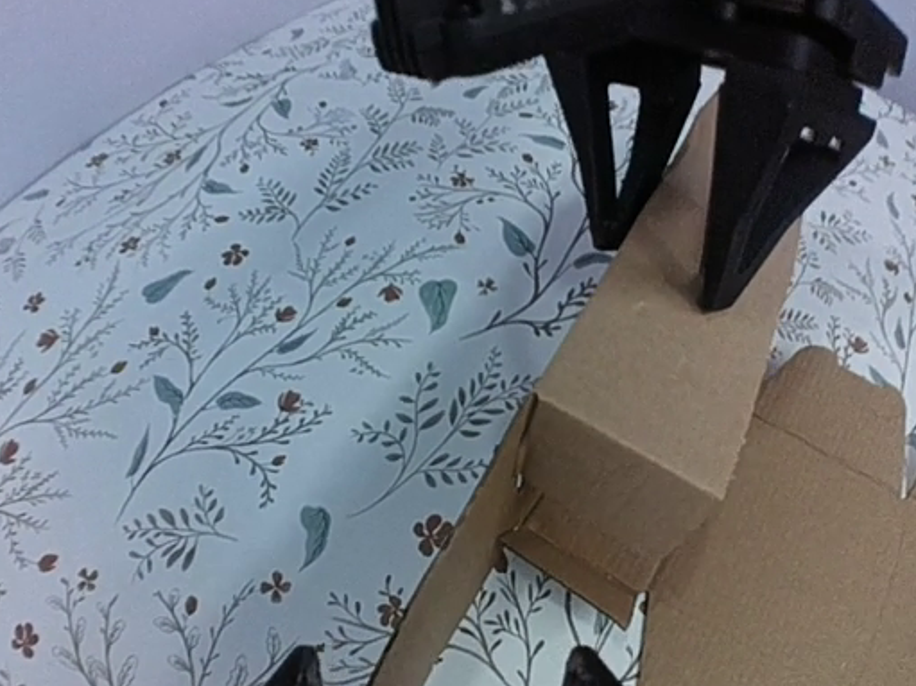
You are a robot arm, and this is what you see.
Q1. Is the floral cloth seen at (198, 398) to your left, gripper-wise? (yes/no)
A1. yes

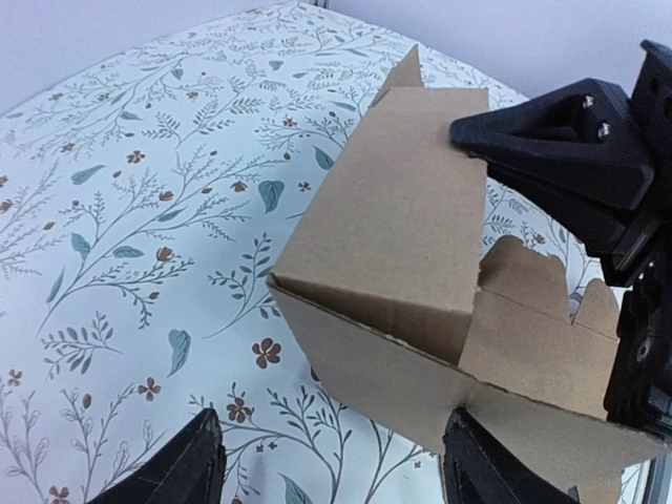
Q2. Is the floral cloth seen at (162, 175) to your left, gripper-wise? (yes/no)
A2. yes

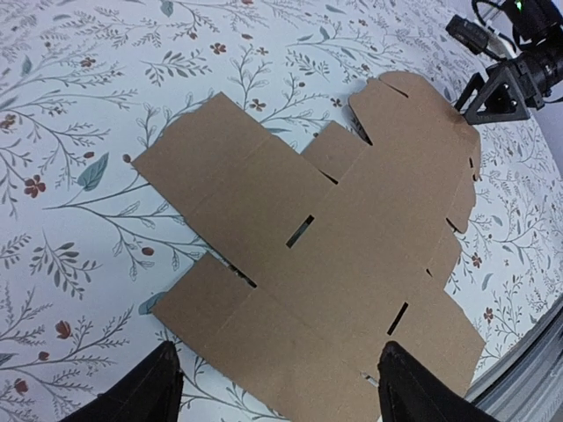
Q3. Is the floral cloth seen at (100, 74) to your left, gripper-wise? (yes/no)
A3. yes

